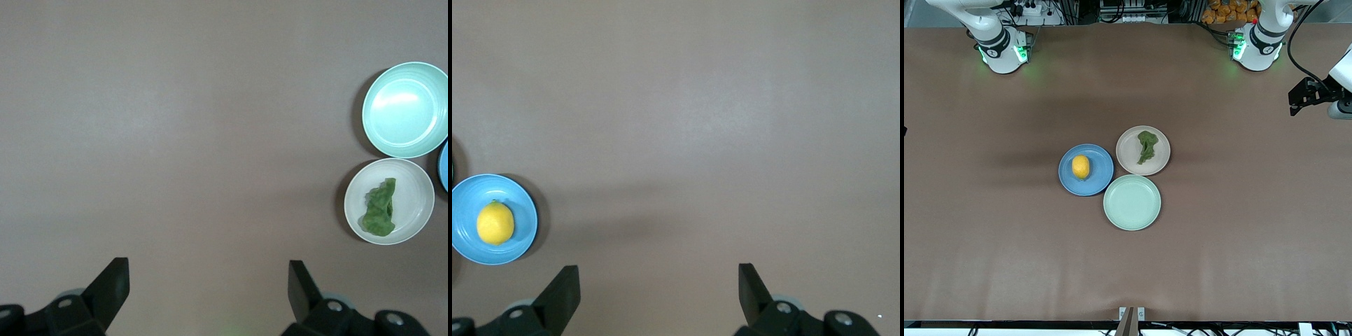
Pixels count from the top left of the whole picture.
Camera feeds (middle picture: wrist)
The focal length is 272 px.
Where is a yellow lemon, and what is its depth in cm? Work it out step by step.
Location: (495, 224)
Edges: (481, 210), (509, 237)
Span in the image = sqrt((509 - 481)**2 + (237 - 210)**2) = 39 px
True span ~ 7.8 cm
Depth = focal length * true span / span in the image = 272 * 7.8 / 39 = 54.4 cm
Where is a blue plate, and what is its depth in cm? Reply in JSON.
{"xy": [522, 209], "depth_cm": 58.8}
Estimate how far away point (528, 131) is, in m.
0.583
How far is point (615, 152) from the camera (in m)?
0.588
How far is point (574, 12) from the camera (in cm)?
56.1
